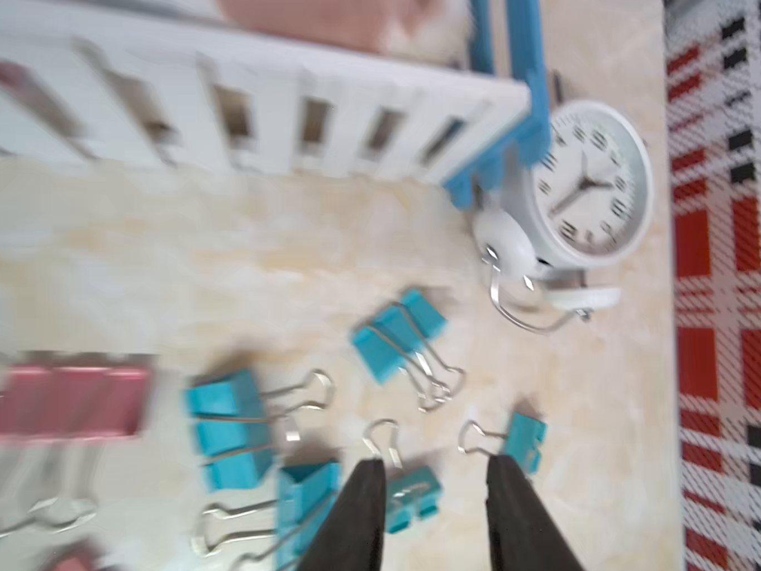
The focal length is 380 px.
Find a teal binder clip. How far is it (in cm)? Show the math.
Location: (523, 440)
Edge pixels: (464, 424), (539, 450)
Apparent size = sqrt((539 - 464)^2 + (450 - 424)^2) = 79 px
True size ≈ 5.5 cm
Distance from the camera = focal length * true size / apparent size = 380 * 5.5 / 79 = 26.5 cm
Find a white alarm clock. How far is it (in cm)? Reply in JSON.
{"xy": [567, 219], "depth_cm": 24.7}
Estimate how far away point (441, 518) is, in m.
0.24
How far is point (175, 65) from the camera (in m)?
0.12
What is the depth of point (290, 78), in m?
0.13
